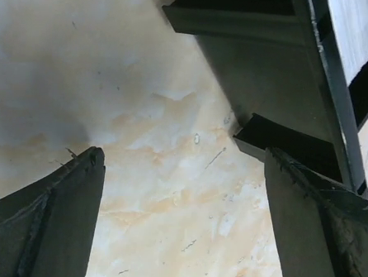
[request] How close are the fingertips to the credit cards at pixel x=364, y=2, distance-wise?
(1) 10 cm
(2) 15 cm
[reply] 1
